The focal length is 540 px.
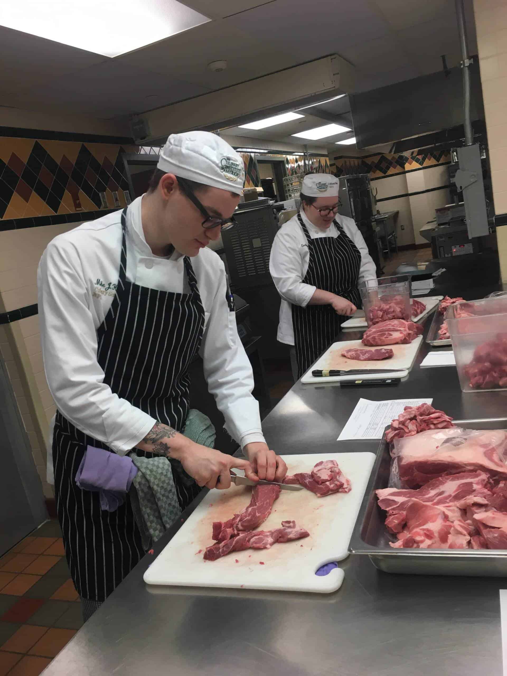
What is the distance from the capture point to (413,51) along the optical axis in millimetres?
4902

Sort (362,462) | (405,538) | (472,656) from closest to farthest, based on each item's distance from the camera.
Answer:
1. (472,656)
2. (405,538)
3. (362,462)

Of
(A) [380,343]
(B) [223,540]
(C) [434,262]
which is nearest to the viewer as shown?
(B) [223,540]

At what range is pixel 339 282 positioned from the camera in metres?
3.66

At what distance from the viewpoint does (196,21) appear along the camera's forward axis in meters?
3.09

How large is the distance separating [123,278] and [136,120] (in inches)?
148

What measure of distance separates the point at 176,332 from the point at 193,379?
2.13 metres

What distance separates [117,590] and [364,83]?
5.77 meters

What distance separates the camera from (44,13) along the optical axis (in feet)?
8.48

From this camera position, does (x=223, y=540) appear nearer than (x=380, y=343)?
Yes

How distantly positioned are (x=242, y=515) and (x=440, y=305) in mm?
1950

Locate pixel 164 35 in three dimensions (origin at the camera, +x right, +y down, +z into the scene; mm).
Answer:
(-530, -1790, 3174)

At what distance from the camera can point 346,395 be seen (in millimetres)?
2029

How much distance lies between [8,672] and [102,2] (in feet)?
10.6

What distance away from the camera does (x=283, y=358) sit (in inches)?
233

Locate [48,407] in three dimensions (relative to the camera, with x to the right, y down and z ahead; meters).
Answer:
(-1.49, 0.51, 3.88)

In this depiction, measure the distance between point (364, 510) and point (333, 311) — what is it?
2.51 metres

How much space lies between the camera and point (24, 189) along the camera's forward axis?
3844 millimetres

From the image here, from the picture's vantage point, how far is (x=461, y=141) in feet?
12.8

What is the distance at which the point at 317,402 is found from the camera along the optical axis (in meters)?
2.01

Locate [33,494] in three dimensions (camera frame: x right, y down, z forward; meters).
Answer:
(-1.61, 1.15, 3.92)

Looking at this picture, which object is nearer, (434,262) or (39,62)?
(39,62)

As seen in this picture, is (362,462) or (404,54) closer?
(362,462)
